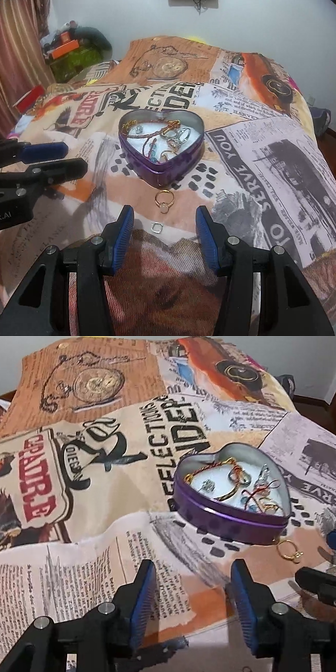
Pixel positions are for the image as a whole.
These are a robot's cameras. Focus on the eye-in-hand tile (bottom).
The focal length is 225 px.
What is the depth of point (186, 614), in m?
0.129
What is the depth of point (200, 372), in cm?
55.6
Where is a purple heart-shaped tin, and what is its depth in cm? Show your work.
Position in the image: (223, 521)
Endpoints: (174, 480), (291, 502)
Apparent size = sqrt((291 - 174)^2 + (502 - 480)^2) = 119 px
True size: about 9.5 cm
Depth = focal length * true size / apparent size = 225 * 9.5 / 119 = 18.0 cm
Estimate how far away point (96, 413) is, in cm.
40.3
